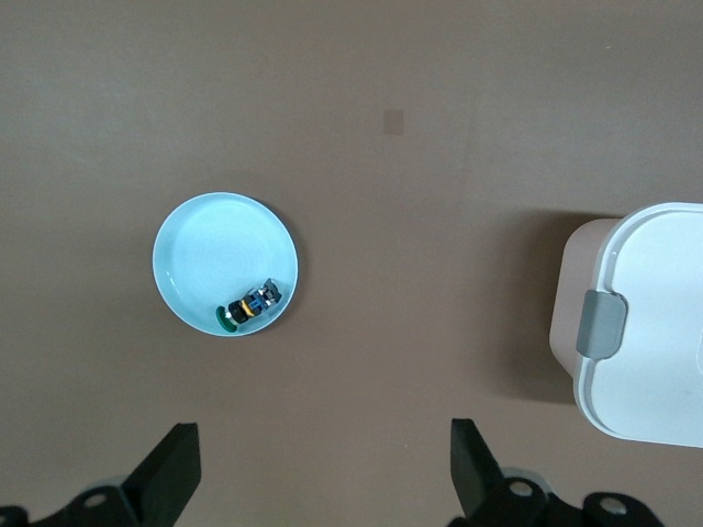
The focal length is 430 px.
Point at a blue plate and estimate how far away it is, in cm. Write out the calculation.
Pixel: (215, 248)
Endpoints: (153, 264), (298, 264)
Span in the image = 298 - 153 = 145 px
Real span ≈ 18.6 cm
Distance = focal length · real span / span in the image = 430 · 18.6 / 145 = 55.2 cm
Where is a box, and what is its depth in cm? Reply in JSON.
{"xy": [649, 317], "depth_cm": 38.5}
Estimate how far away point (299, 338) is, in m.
0.567
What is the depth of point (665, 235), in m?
0.372
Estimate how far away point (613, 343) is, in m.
0.386
